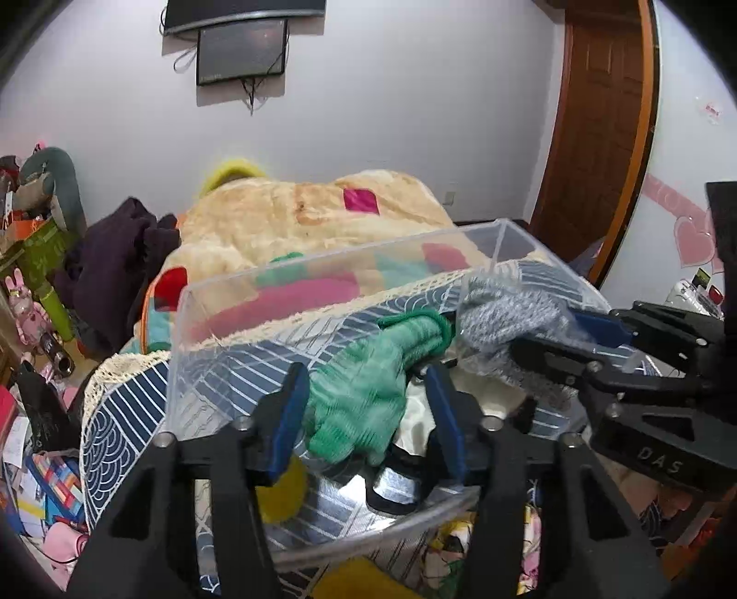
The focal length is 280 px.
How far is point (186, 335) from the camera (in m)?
0.134
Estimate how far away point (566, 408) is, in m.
0.115
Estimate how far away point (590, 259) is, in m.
1.317
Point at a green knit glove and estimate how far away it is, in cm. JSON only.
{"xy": [364, 392], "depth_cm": 13.1}
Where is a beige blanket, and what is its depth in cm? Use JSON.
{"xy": [286, 217], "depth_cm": 57.1}
